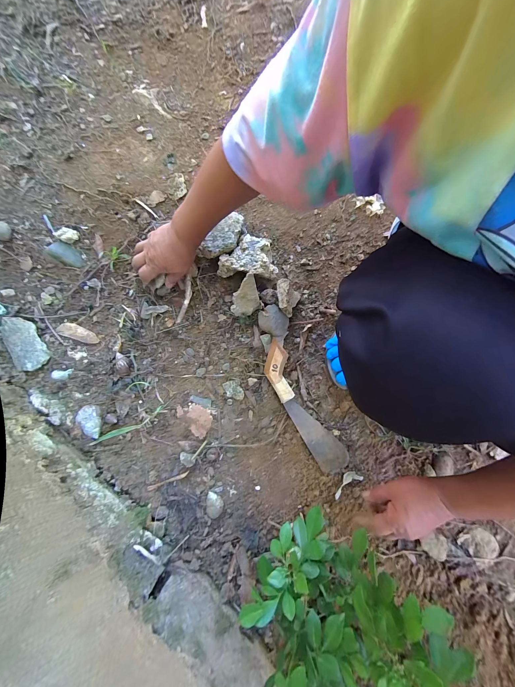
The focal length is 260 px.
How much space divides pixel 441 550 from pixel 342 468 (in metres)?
0.224

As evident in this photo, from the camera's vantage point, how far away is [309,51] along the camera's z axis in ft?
0.548

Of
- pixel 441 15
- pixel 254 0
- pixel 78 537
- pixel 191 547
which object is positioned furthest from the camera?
pixel 254 0

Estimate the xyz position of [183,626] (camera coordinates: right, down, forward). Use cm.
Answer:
(-9.1, 35.3, 33.7)

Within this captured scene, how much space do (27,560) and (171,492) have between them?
218 mm

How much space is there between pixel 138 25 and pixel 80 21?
13.2 centimetres

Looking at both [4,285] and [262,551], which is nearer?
[262,551]

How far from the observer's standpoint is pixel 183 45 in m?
0.517

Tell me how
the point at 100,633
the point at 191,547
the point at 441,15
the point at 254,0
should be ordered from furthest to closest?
the point at 254,0
the point at 191,547
the point at 100,633
the point at 441,15

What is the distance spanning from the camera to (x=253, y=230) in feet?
1.694

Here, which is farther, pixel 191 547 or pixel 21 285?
pixel 21 285

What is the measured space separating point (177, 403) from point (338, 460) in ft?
1.079

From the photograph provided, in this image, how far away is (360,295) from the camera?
19.6cm

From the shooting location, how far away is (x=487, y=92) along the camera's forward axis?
105 mm

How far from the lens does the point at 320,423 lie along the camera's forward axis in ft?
1.673

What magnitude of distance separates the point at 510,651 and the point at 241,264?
827 mm

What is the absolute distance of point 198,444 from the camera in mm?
482

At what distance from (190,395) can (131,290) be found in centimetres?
24.4

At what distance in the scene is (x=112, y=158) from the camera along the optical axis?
517 mm

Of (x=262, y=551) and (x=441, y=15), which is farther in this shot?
(x=262, y=551)

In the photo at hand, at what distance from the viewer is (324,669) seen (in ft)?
0.923

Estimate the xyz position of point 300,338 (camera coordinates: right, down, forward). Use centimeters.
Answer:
(9.0, -1.4, 51.8)

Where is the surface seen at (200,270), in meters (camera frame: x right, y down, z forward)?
(-0.112, -0.149, 0.515)
